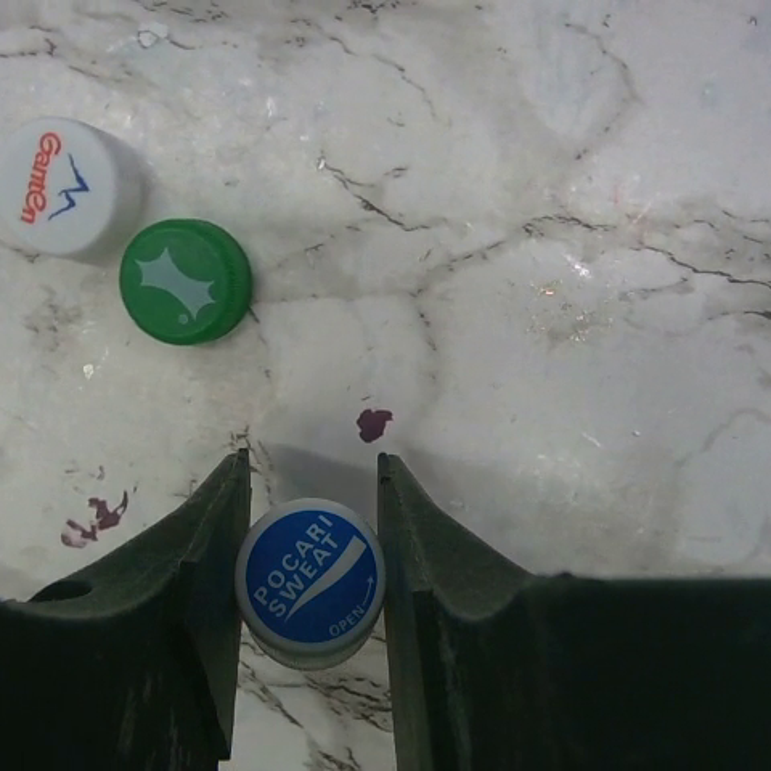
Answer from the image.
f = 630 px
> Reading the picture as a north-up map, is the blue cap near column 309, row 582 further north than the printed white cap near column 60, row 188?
no
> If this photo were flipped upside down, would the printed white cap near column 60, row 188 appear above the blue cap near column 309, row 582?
no
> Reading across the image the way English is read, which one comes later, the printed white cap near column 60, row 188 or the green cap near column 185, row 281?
the green cap
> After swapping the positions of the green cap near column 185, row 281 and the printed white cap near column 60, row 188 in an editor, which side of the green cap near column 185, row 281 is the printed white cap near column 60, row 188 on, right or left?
right
